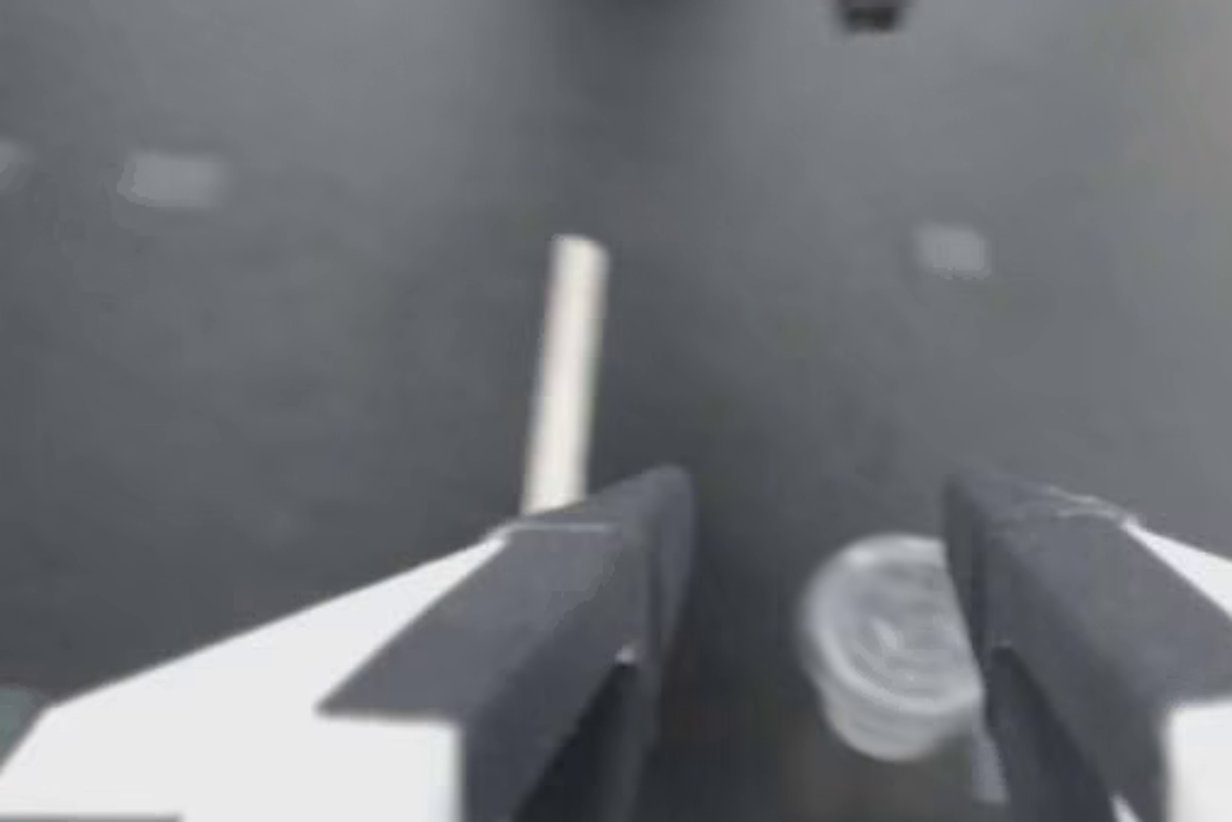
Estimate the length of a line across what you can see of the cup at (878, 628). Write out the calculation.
Actual size ≈ 4.8 cm
Edges: (855, 543), (915, 761)
Apparent size = sqrt((915 - 855)^2 + (761 - 543)^2) = 226 px
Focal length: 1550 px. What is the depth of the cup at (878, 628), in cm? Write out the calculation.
Distance from the camera = focal length * actual size / apparent size = 1550 * 4.8 / 226 = 32.9 cm
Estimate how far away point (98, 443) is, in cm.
35.2
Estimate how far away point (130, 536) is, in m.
0.338
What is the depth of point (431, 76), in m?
0.449
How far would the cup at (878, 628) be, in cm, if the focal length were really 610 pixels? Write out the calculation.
Distance from the camera = focal length * actual size / apparent size = 610 * 4.8 / 226 = 13.0 cm
